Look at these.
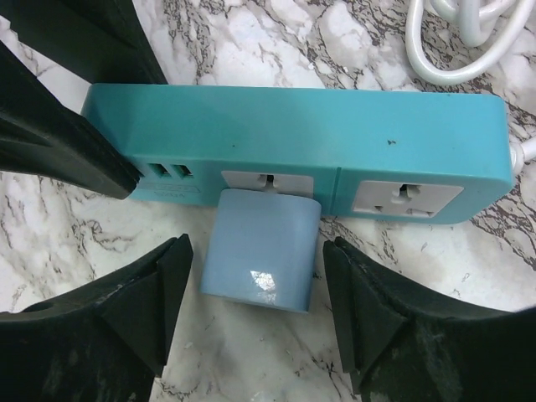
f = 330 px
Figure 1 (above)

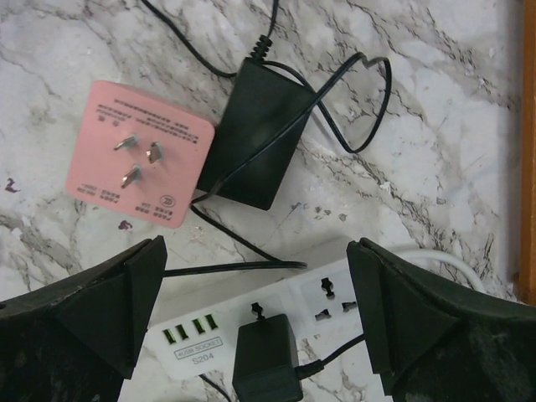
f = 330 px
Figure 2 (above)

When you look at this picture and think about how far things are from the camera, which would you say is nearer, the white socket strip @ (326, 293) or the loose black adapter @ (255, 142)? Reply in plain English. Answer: Between the white socket strip @ (326, 293) and the loose black adapter @ (255, 142), the lens is nearest to the loose black adapter.
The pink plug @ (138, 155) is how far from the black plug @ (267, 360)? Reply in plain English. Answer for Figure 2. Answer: distance from the black plug @ (267, 360) to the pink plug @ (138, 155) is roughly 130 millimeters
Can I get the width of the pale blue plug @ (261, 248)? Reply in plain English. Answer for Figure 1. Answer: The breadth of the pale blue plug @ (261, 248) is about 39 millimeters.
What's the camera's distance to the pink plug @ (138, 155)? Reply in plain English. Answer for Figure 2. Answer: The distance from the camera to the pink plug @ (138, 155) is 160 millimeters.
